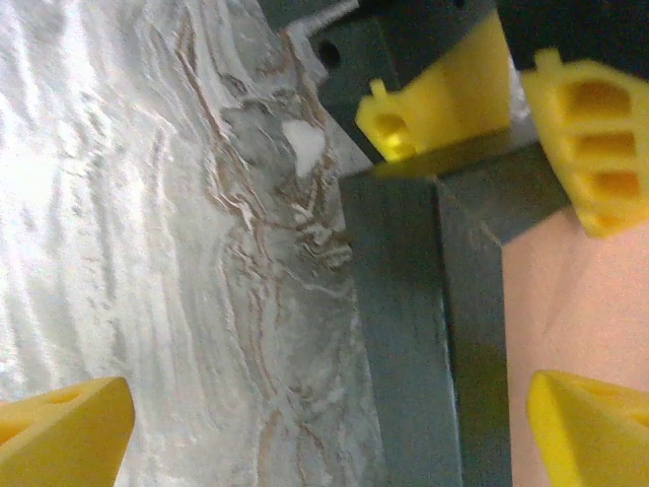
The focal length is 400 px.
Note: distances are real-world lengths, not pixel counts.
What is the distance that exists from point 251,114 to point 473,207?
0.10m

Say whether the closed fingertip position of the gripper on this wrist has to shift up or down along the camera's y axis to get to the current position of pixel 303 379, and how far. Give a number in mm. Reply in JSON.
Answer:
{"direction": "down", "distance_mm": 20}

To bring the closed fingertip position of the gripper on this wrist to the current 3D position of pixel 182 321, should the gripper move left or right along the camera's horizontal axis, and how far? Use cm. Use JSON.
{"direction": "left", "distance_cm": 5.0}

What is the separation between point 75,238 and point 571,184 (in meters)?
0.13

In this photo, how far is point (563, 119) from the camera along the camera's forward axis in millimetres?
71

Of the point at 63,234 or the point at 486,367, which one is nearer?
the point at 486,367

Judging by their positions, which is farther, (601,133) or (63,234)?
(63,234)

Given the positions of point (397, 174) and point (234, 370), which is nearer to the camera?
point (397, 174)

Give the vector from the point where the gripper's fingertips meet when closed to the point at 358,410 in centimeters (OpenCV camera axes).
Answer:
(1.3, 3.8, 8.1)

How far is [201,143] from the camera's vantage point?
0.446 ft

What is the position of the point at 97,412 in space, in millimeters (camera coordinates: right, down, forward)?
(-47, 35, 81)

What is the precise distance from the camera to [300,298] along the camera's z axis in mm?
158

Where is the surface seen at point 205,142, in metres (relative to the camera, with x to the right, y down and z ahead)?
(-0.042, -0.035, 0.137)

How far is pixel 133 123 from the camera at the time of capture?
12.5 cm

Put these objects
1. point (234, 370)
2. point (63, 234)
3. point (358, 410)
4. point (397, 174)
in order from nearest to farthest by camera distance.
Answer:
point (397, 174) < point (63, 234) < point (234, 370) < point (358, 410)

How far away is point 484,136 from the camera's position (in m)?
0.09

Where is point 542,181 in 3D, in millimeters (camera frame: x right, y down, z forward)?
(48, -14, 87)

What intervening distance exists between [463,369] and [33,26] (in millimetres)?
143

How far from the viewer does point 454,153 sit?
3.27 inches

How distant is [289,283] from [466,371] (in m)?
0.09

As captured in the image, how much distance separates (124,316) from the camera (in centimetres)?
12.5

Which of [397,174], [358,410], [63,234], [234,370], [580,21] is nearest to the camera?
[580,21]

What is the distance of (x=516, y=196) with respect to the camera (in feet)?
0.27

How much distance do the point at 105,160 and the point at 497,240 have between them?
0.11m

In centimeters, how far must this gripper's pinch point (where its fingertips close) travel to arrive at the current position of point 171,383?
6.8

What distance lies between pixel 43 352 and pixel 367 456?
0.14 metres

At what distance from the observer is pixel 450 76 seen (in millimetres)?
87
